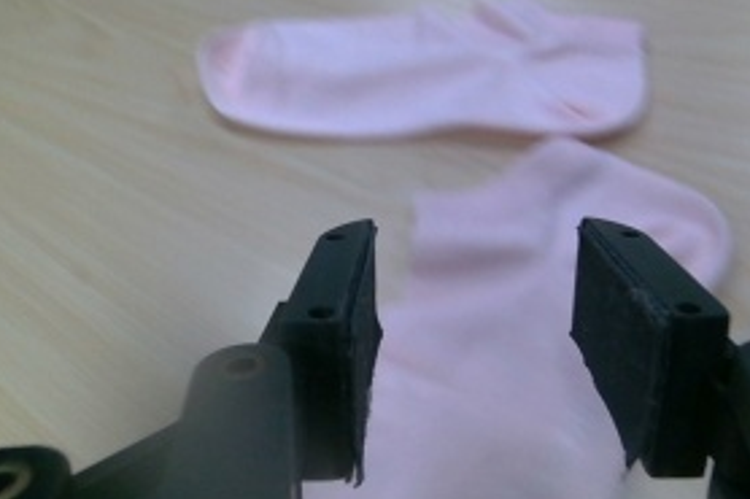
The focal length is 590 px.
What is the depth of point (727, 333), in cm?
7.1
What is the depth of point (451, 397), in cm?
16.6
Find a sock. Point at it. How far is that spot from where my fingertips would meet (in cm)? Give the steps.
Where the fingertips would meet: at (471, 265), depth ≈ 11.2 cm
Sock: at (519, 68), depth ≈ 24.8 cm
Ahead = object depth - fingertip depth = 24.8 - 11.2 = 13.6 cm
Right of the fingertips ≈ 3.1 cm
Down from the fingertips ≈ -7.5 cm
Total distance = √(ahead² + right² + down²) = √(13.6² + 3.1² + (-7.5)²) = 15.8 cm
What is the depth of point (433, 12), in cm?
28.0
